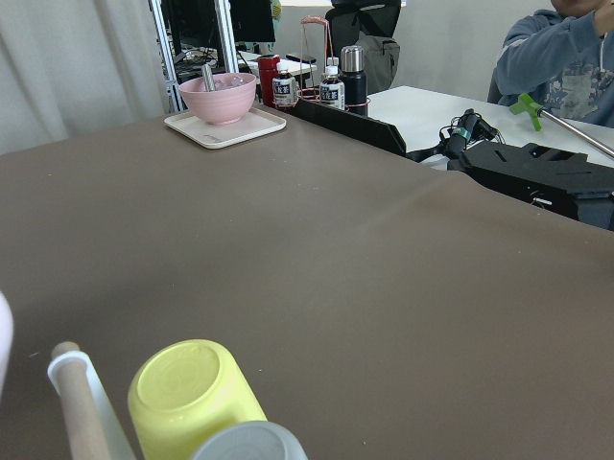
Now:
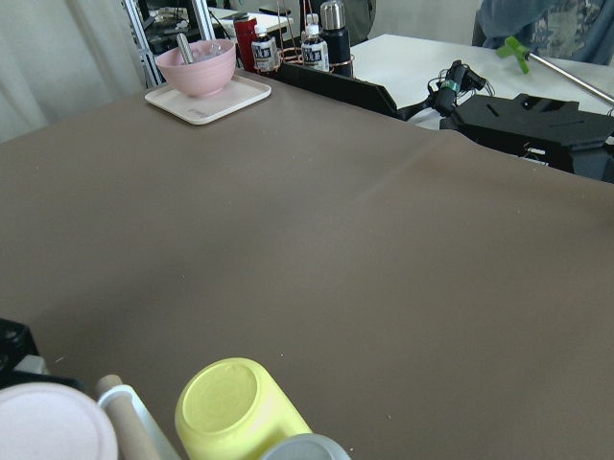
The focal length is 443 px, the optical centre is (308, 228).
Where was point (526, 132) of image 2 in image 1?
[532, 178]
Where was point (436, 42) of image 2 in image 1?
[452, 96]
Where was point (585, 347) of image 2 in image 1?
[579, 389]
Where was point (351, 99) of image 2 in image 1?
[363, 136]
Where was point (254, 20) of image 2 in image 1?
[277, 58]
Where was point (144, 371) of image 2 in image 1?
[118, 372]
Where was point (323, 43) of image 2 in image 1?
[341, 84]
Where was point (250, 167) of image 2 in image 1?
[256, 189]
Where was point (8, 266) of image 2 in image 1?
[3, 261]
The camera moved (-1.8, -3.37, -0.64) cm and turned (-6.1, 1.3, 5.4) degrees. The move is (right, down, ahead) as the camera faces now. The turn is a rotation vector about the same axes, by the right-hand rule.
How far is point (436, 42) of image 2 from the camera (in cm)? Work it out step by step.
In image 1: (452, 96)
Lens distortion: small
With the camera's turn undone = (452, 96) rotated by (6.1, -1.3, -5.4) degrees = (431, 31)
Parallax in y = 31 - 42 = -11 px
Pixels from centre = 31 - 228 = -197 px
Depth = (focal length * move down - pixels from centre * move ahead) / parallax = (443 * (-3.37) - (-197) * (-0.64)) / (-11) = (-1492.91 - 126.08) / (-11) = -1618.99 / (-11) = 147.2 cm
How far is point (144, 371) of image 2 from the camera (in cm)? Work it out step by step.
In image 1: (118, 372)
Lens distortion: small
With the camera's turn undone = (118, 372) rotated by (6.1, -1.3, -5.4) degrees = (124, 340)
Parallax in y = 340 - 371 = -31 px
Pixels from centre = 340 - 228 = 112 px
Depth = (focal length * move down - pixels from centre * move ahead) / parallax = (443 * (-3.37) - 112 * (-0.64)) / (-31) = (-1492.91 - (-71.68)) / (-31) = -1421.23 / (-31) = 45.8 cm
